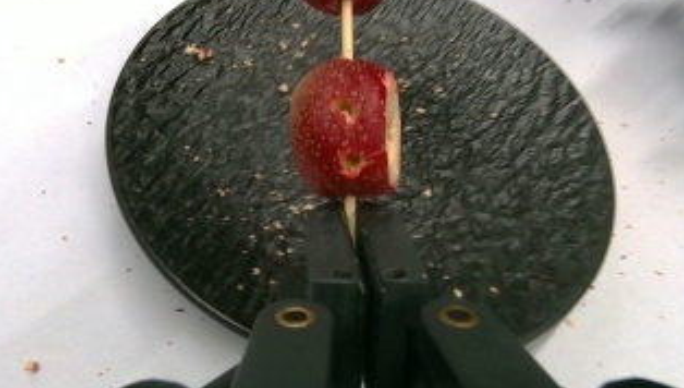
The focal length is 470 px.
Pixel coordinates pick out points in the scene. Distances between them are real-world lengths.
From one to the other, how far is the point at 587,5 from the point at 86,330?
0.337 m

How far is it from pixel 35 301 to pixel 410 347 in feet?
0.472

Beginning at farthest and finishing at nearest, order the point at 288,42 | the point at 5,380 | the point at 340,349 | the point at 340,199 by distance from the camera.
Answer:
the point at 288,42 > the point at 5,380 > the point at 340,199 > the point at 340,349

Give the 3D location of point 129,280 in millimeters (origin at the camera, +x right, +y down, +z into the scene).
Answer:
(-78, 32, 167)

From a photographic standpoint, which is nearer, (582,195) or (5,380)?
(5,380)

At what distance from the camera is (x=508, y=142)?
0.221 m

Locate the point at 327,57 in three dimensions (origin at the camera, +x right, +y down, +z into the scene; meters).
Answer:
(-0.008, -0.066, 0.234)

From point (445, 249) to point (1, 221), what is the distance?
0.171 metres

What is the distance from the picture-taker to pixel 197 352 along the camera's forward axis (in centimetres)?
15.8

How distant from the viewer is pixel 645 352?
0.626 feet

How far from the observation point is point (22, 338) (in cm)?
14.9

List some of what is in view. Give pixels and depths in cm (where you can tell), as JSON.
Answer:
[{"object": "black textured plate", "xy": [166, 171], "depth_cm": 17.5}, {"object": "wooden skewer", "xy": [345, 35]}]

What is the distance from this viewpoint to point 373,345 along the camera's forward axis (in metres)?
0.080

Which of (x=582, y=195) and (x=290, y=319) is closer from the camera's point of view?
(x=290, y=319)

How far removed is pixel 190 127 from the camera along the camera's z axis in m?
0.191

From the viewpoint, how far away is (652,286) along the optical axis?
208mm

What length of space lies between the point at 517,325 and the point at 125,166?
0.148 metres

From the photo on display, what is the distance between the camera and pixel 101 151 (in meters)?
0.194
